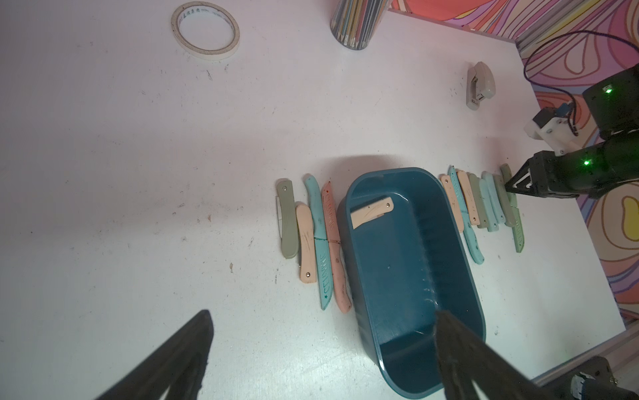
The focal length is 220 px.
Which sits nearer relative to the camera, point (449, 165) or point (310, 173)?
point (310, 173)

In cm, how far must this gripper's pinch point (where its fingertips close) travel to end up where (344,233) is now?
19.8

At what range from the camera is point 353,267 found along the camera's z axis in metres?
0.28

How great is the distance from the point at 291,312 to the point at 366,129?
29.2cm

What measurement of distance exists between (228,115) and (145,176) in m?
0.13

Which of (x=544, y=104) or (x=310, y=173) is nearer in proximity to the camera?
(x=310, y=173)

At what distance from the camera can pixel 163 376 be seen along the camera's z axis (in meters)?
0.07

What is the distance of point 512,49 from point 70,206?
995 mm

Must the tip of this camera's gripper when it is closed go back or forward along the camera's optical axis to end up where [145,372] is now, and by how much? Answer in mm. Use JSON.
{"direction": "back", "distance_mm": 32}

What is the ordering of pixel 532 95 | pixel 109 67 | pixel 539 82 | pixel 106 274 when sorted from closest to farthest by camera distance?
pixel 106 274 < pixel 109 67 < pixel 532 95 < pixel 539 82

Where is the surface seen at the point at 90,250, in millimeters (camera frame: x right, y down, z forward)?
(-240, 52, 233)

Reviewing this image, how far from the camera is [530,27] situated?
0.64 metres

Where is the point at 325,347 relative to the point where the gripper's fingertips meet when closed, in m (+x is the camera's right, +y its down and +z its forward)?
(0.008, 0.127, 0.184)

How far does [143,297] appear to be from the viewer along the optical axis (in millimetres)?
237

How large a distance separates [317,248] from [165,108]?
262 millimetres

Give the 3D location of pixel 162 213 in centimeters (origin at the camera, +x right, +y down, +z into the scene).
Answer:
(-18.3, 1.9, 26.1)

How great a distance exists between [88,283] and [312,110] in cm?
33.8

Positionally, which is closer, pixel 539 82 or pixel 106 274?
pixel 106 274

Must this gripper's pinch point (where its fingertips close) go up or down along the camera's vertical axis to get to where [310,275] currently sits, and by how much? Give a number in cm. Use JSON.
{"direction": "down", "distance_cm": 4.5}

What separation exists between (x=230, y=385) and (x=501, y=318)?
423mm

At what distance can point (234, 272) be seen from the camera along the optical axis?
269mm

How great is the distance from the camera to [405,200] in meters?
0.37

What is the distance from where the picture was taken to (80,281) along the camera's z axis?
224mm

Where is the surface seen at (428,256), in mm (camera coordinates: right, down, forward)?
(168, 87, 345)

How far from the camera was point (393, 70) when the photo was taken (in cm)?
45.0

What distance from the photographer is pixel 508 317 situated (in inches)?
14.93

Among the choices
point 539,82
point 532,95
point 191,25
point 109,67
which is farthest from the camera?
point 539,82
